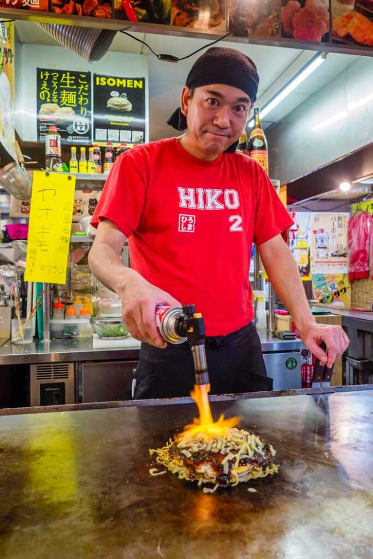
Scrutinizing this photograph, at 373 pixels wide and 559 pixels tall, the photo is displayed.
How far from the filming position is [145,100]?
13.6ft

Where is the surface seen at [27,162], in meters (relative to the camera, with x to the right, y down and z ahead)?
(-1.26, -0.92, 3.37)

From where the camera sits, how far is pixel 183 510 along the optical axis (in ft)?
2.75

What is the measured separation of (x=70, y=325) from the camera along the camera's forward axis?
123 inches

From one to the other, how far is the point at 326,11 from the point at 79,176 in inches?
89.8

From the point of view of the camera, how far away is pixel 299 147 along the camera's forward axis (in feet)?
17.1

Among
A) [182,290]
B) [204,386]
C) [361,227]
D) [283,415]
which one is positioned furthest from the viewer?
[361,227]

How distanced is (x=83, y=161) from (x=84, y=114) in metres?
0.68

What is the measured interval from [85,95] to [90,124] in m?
0.30

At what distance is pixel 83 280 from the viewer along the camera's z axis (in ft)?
11.3

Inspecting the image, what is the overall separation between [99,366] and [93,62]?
1.76m

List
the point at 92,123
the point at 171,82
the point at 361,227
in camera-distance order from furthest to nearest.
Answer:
the point at 361,227 → the point at 171,82 → the point at 92,123

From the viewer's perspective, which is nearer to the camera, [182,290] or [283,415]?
[283,415]

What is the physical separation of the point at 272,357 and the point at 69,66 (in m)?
3.29

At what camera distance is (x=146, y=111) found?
13.5ft

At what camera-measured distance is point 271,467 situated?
1010mm

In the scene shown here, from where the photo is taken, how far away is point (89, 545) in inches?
28.3

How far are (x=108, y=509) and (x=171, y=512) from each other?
12 cm

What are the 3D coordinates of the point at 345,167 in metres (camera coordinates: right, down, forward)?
(1.80, -1.27, 4.80)

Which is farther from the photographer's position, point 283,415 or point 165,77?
point 165,77

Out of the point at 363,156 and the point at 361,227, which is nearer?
the point at 363,156

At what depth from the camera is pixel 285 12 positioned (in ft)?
6.18

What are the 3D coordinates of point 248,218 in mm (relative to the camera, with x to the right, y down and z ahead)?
(261, -258, 1782)
